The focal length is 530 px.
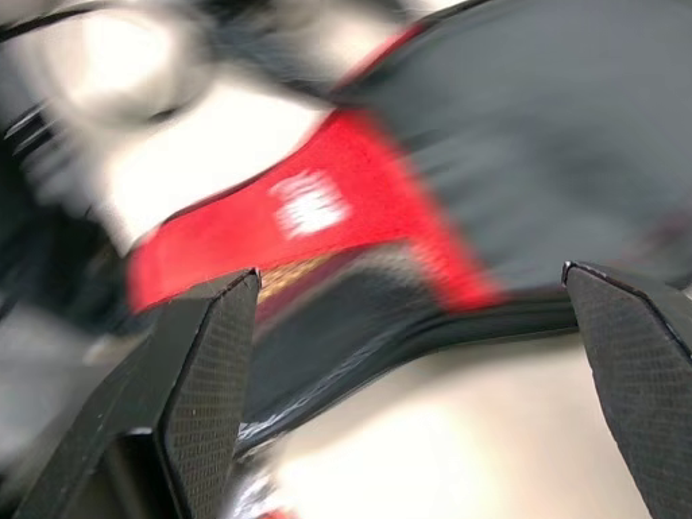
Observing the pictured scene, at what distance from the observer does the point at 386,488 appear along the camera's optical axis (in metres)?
0.189

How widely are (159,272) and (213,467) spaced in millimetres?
187

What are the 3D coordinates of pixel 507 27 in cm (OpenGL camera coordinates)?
(8.1, 11.6, -25.8)

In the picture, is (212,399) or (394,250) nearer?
(212,399)

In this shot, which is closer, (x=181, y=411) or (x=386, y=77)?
(x=181, y=411)

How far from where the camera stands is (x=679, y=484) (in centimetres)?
7.0

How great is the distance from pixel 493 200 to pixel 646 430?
0.147m

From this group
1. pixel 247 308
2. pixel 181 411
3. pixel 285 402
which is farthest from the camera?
pixel 285 402

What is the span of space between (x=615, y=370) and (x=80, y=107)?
0.351 m

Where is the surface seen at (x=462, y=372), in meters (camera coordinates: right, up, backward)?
(0.043, -0.042, -0.197)

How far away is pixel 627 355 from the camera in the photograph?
3.24 inches

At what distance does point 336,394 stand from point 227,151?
0.503 feet

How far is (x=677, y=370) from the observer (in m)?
0.069

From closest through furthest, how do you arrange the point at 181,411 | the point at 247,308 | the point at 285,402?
the point at 181,411 < the point at 247,308 < the point at 285,402

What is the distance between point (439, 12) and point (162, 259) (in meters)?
0.188

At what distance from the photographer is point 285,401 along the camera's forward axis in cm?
20.0

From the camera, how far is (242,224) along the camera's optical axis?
0.809ft

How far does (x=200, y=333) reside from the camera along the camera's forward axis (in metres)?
0.074

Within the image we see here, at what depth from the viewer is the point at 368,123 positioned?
0.814ft

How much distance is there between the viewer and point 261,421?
0.199m

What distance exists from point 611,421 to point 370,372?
11.5 cm

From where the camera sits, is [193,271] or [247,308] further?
[193,271]

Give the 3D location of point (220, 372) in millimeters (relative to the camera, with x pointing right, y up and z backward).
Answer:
(-19, -17, -80)
